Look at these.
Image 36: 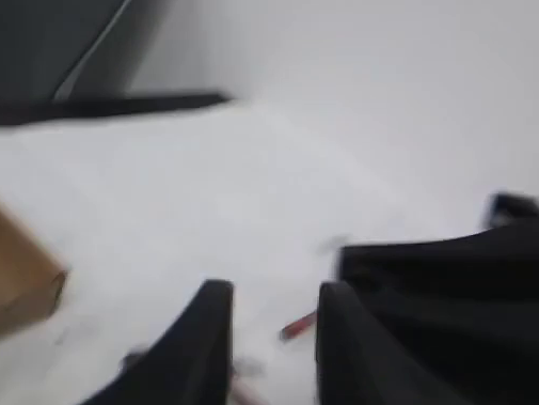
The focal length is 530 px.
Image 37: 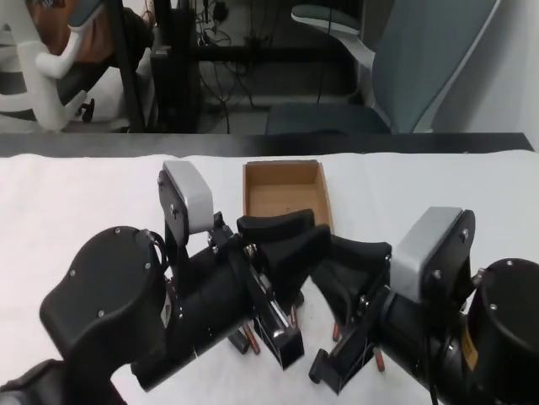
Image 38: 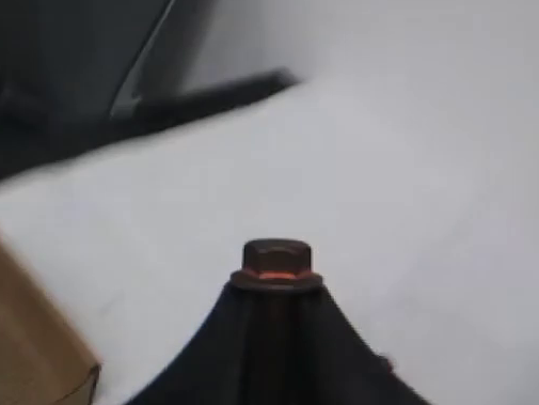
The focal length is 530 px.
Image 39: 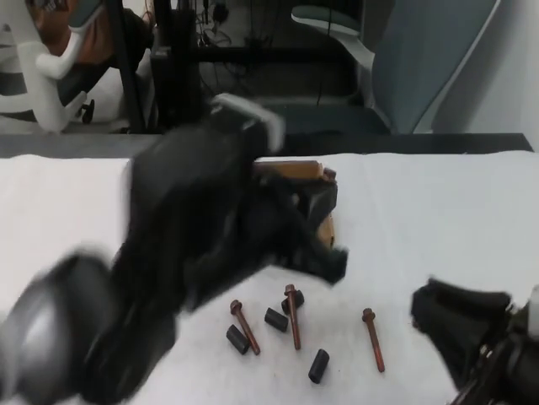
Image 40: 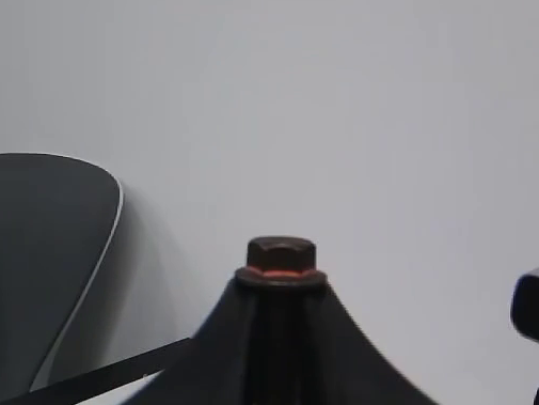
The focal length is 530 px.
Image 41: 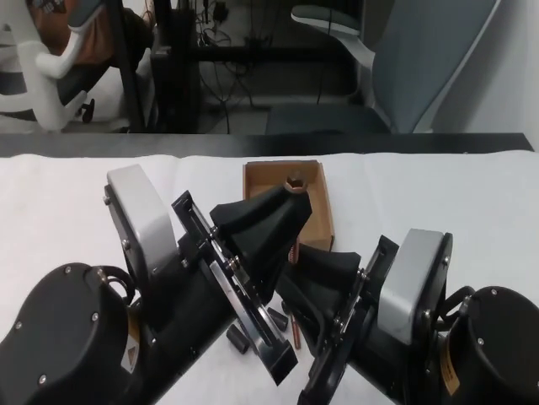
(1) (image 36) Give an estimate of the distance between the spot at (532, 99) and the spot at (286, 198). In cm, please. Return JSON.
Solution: {"result_cm": 28}
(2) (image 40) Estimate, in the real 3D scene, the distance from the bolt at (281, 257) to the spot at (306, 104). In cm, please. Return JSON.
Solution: {"result_cm": 63}
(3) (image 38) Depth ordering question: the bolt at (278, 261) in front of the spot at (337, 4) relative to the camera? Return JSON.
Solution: {"result": true}
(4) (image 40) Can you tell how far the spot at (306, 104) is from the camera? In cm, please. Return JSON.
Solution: {"result_cm": 72}
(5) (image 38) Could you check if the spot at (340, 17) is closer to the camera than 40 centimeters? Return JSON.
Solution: {"result": false}
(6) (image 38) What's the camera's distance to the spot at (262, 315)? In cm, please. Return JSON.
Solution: {"result_cm": 11}
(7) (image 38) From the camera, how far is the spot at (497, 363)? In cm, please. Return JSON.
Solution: {"result_cm": 44}
